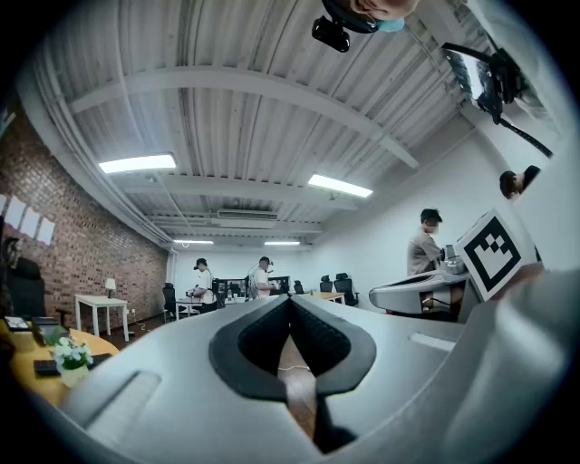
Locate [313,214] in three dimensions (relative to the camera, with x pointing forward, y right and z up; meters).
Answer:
(4.182, 0.709, 0.476)

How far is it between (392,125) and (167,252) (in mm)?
6942

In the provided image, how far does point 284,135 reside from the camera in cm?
170.0

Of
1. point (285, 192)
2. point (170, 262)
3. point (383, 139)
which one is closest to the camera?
point (383, 139)

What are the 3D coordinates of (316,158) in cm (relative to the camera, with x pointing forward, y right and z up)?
(212.4, 44.5, 120.7)

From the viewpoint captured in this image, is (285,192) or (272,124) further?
(285,192)

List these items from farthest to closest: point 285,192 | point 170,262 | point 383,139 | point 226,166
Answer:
1. point 170,262
2. point 285,192
3. point 226,166
4. point 383,139

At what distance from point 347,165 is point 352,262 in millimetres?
2628

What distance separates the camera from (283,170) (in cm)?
235.1

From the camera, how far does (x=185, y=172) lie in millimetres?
1978

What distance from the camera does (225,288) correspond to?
15.627 feet

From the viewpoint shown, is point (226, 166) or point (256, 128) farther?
point (226, 166)

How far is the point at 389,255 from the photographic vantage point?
8.595 feet

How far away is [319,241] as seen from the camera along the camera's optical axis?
508.6cm

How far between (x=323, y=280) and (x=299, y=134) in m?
3.64

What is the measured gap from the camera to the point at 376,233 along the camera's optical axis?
2.93 metres

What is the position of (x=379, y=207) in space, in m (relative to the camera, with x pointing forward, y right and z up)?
(2.829, 2.070, 0.525)

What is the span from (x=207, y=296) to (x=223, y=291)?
304.4 centimetres

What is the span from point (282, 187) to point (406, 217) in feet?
8.51

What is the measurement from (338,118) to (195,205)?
3.35 m

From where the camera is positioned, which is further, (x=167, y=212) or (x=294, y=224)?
(x=294, y=224)

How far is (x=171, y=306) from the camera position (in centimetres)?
292.7

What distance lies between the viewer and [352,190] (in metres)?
2.02
